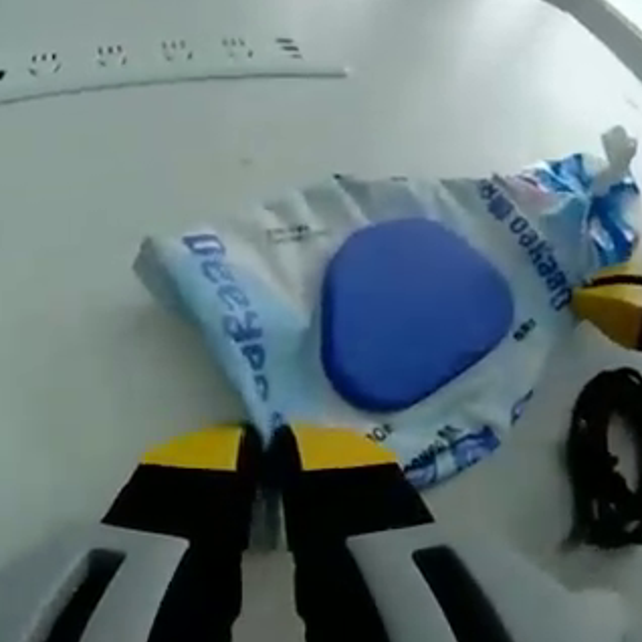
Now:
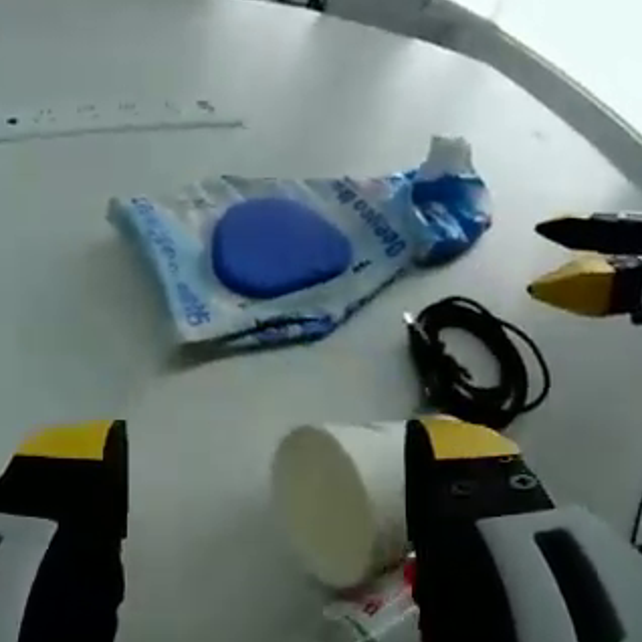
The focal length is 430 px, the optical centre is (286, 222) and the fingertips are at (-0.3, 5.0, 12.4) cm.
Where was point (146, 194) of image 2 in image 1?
[211, 226]
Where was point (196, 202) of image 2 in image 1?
[295, 231]
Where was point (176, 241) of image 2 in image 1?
[264, 316]
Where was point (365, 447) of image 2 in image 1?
out of view
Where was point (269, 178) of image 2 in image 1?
[397, 179]
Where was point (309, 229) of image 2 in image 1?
[461, 272]
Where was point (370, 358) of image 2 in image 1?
[527, 484]
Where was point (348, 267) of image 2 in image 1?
[508, 333]
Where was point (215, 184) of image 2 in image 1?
[323, 192]
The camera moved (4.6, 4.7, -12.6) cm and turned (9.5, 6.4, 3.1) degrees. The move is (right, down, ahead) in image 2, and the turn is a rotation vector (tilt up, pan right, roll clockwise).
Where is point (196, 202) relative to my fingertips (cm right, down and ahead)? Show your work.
Match in image 1: (295, 231)
Lens distortion: small
Corrected for the turn = (295, 231) rotated by (-9.5, -6.4, -3.1) degrees = (249, 304)
Parallax in y = 304 - 202 = 102 px
Pixels from centre = 304 - 222 = 82 px
Depth = (focal length * move down - pixels from centre * move ahead) / parallax = (430 * 4.7 - 82 * (-12.6)) / 102 = (2021 - (-1033.2)) / 102 = 3054.2 / 102 = 29.9 cm
Right of the camera = (x - centre x) * depth / focal length = (196 - 286) * 29.9 / 430 = -6.3 cm
Down from the camera = (y - centre y) * depth / focal length = (202 - 222) * 29.9 / 430 = -1.4 cm
From the fingertips = (right, down, depth) - fingertips = (-6.3, -1.4, 29.9) - (-0.3, 5.0, 12.4) = (-6.0, -6.4, 17.5) cm
Between the fingers? no
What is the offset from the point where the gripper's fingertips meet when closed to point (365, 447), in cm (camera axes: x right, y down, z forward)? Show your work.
Match in image 1: out of view, so can't triangulate
Depth: about 13.3 cm
Right of the camera: about 2.7 cm
Down from the camera: about 7.8 cm
From the fingertips = (right, down, depth) - fingertips = (2.7, 7.8, 13.3) - (-0.3, 5.0, 12.4) = (3.0, 2.8, 0.9) cm
Between the fingers? no
